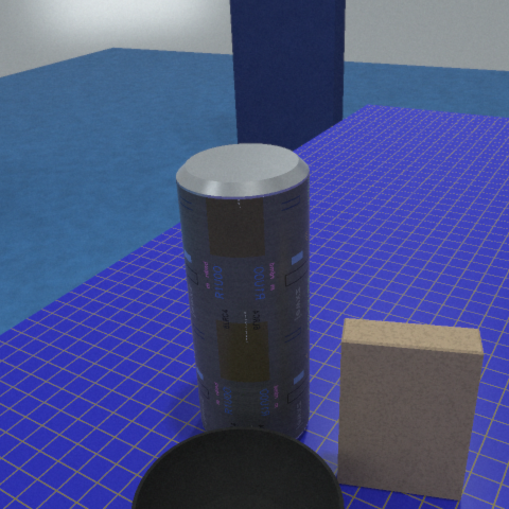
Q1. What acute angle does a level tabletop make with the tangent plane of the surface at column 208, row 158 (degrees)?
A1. 0

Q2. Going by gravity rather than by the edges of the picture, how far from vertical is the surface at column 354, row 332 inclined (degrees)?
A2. 90

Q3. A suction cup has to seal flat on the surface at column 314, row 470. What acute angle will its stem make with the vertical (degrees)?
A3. 76

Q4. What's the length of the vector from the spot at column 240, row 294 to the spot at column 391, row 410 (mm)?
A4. 75

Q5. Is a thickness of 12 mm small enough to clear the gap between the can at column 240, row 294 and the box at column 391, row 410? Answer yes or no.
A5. Yes.

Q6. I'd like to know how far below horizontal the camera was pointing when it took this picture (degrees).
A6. 28

